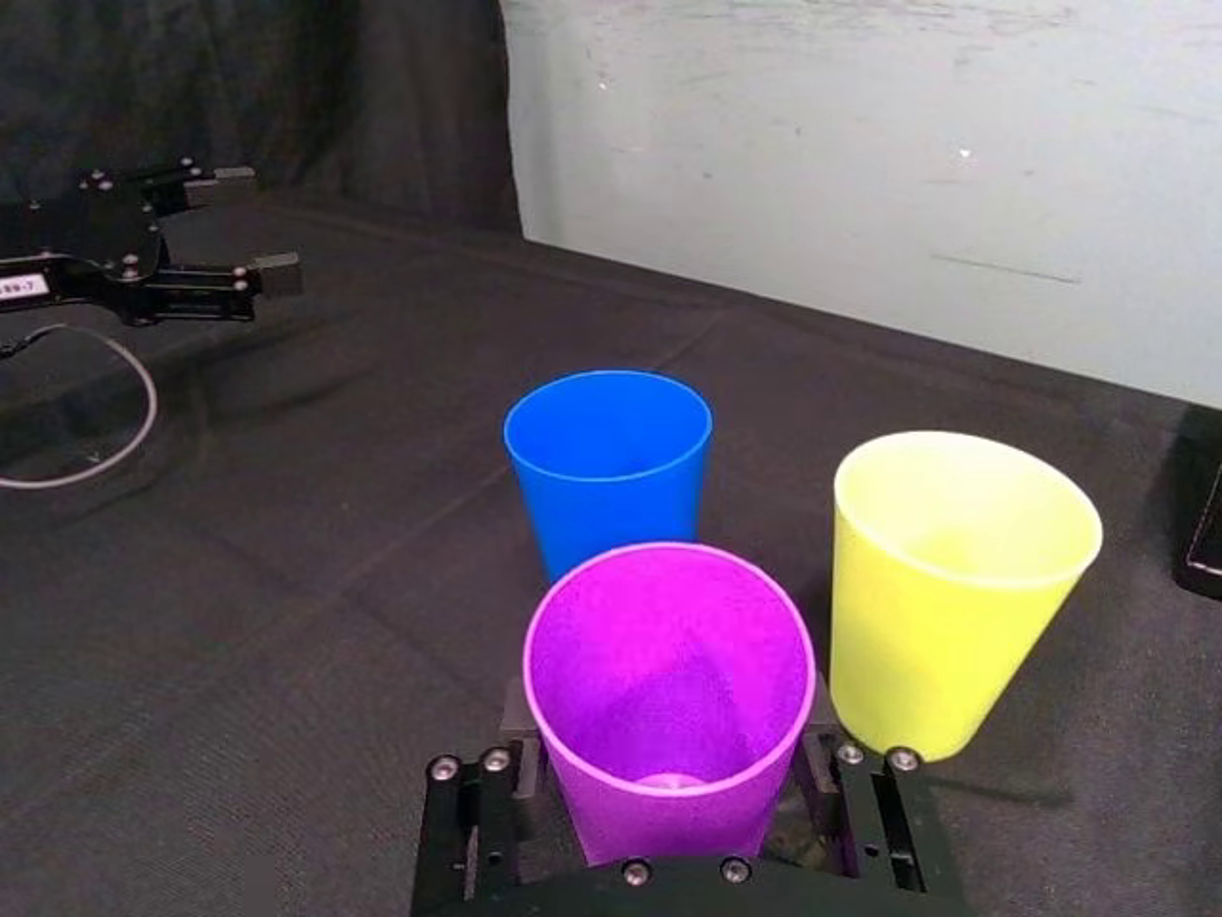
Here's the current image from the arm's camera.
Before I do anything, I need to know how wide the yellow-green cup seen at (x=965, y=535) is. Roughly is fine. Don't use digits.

six centimetres

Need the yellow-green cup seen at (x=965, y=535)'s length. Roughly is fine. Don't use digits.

nine centimetres

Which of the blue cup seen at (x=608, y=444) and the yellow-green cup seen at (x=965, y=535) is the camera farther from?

the blue cup

